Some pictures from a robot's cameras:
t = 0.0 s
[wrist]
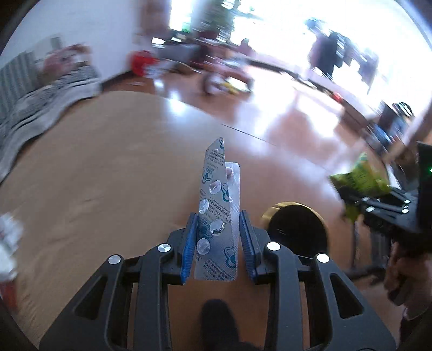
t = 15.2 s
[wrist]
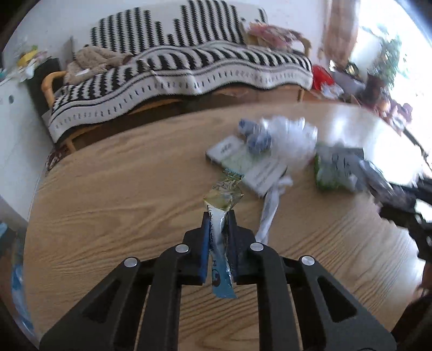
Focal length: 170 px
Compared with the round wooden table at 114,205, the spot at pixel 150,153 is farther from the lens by 6.2 cm.
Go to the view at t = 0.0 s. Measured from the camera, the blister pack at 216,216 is 11.1 cm away.
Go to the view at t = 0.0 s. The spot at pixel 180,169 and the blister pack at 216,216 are 17.9 cm apart.
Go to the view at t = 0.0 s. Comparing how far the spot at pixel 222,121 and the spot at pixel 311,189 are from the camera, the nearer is the spot at pixel 311,189.
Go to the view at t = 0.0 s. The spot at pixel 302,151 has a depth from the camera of 108.3 cm.
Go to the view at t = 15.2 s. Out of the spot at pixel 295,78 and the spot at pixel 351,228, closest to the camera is the spot at pixel 351,228.
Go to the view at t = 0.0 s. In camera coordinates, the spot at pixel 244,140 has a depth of 106.6 cm.
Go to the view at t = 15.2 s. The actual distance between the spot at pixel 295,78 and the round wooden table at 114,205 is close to 114.8 cm.
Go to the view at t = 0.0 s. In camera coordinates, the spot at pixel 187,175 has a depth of 27.1 cm.
